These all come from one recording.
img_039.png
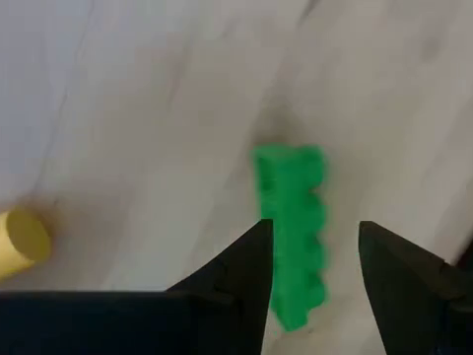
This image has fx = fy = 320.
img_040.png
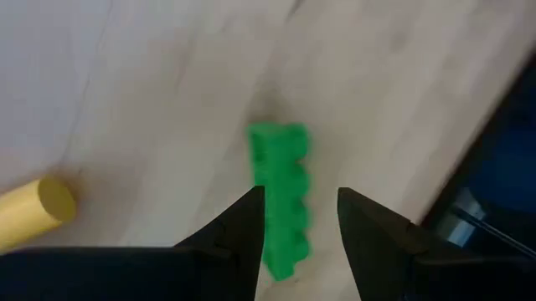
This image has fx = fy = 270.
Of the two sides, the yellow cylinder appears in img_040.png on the left.
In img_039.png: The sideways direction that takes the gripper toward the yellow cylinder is left.
